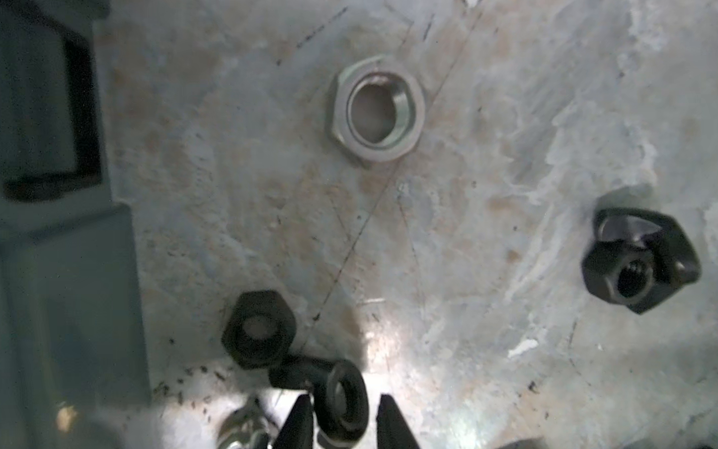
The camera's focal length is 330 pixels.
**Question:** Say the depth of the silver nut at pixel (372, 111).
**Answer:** Roughly 9cm.

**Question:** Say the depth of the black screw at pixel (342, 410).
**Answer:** Roughly 10cm.

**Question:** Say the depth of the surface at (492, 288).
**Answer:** Roughly 11cm.

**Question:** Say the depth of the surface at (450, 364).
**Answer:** Roughly 12cm.

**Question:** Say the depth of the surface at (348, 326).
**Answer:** Roughly 11cm.

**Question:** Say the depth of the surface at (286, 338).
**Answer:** Roughly 10cm.

